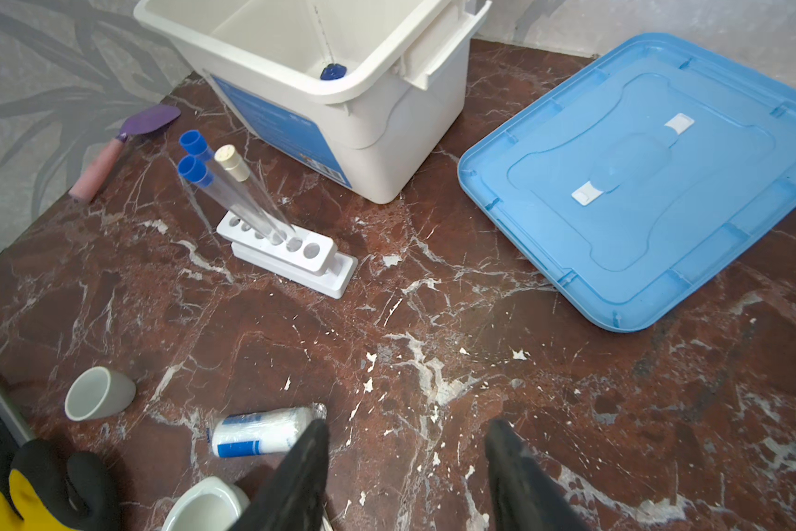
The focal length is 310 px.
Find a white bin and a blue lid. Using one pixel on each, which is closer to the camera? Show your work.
White bin: pixel (258, 29), depth ≈ 43.5 cm
Blue lid: pixel (649, 169), depth ≈ 33.8 cm
Compare the depths: 33.8 < 43.5
Answer: blue lid
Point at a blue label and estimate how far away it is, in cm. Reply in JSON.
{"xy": [243, 448], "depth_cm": 26.6}
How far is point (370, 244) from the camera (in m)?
0.366
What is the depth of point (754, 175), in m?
0.315
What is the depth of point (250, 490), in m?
0.278
